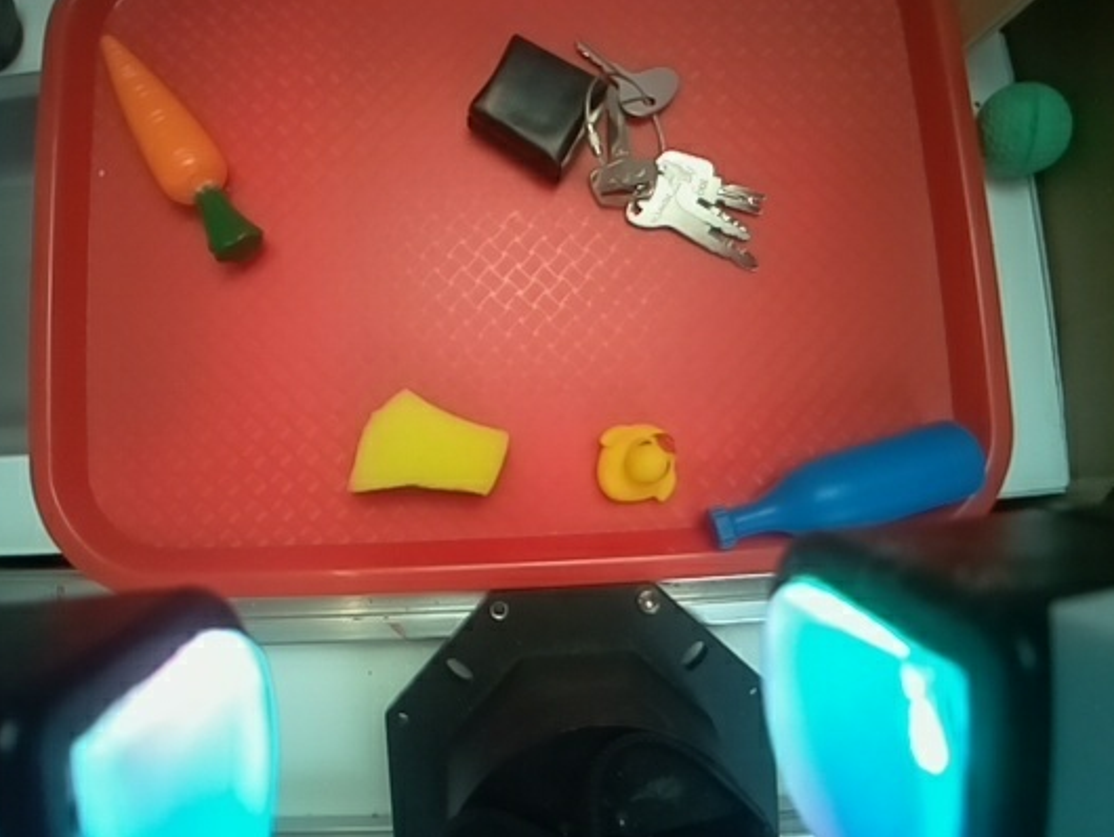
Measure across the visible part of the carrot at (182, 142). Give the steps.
True size ~ 2.9 cm
Edge pixels: (148, 165), (202, 129)
Size in the image = sqrt((202 - 148)**2 + (165 - 129)**2) = 65 px
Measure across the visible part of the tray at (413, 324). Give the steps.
True size ~ 42.2 cm
Edge pixels: (34, 263), (987, 217)
Size in the image = sqrt((987 - 34)**2 + (263 - 217)**2) = 954 px
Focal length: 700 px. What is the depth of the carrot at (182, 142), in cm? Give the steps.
Depth = focal length * true size / size in the image = 700 * 2.9 / 65 = 31.2 cm
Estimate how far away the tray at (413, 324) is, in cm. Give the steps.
Depth = focal length * true size / size in the image = 700 * 42.2 / 954 = 31.0 cm
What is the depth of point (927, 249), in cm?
31.4
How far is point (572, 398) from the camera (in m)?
0.305
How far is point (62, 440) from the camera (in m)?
0.287
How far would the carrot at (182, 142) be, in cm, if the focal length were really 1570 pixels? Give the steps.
Depth = focal length * true size / size in the image = 1570 * 2.9 / 65 = 70.0 cm
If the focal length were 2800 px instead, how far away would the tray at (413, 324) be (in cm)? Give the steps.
Depth = focal length * true size / size in the image = 2800 * 42.2 / 954 = 123.9 cm
